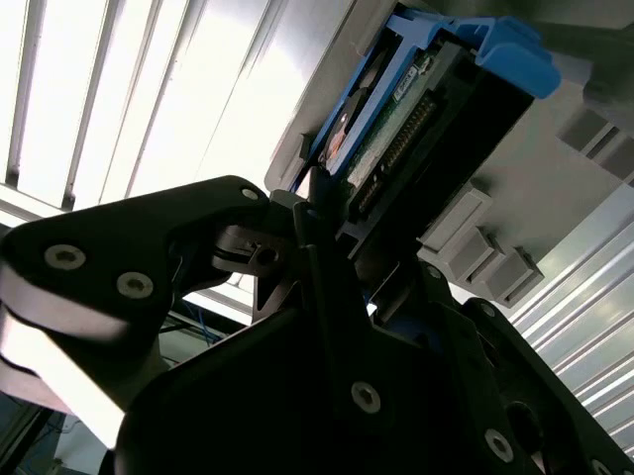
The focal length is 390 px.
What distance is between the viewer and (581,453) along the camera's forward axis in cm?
8.2

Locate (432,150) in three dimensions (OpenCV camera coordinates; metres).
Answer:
(0.029, -0.021, 0.099)

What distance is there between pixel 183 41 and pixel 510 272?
26.3 cm

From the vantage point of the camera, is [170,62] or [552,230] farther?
[552,230]

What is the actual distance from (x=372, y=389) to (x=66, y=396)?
0.055 m

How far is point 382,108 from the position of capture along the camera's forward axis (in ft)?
0.450

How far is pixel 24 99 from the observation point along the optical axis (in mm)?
247

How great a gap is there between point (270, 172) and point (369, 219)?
154 mm

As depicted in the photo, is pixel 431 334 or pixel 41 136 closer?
pixel 431 334

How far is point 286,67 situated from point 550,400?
0.209 m

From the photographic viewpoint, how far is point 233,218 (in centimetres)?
10.5

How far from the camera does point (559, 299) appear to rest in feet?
1.037

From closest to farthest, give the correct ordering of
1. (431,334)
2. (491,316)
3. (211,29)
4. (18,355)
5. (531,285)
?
(18,355)
(431,334)
(491,316)
(211,29)
(531,285)

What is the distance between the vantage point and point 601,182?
0.837ft

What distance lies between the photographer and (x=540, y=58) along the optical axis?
8.2 centimetres

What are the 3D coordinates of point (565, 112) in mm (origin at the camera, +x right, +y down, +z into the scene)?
(148, -73, 231)

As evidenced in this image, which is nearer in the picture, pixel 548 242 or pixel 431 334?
pixel 431 334

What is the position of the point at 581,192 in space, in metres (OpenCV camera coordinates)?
(0.177, -0.029, 0.259)

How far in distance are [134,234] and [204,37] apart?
0.605 feet

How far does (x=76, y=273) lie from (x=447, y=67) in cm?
9.0

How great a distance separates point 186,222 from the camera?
92 millimetres

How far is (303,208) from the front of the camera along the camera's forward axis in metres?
0.121

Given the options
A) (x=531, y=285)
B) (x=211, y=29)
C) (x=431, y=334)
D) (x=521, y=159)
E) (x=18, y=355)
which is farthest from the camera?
(x=531, y=285)
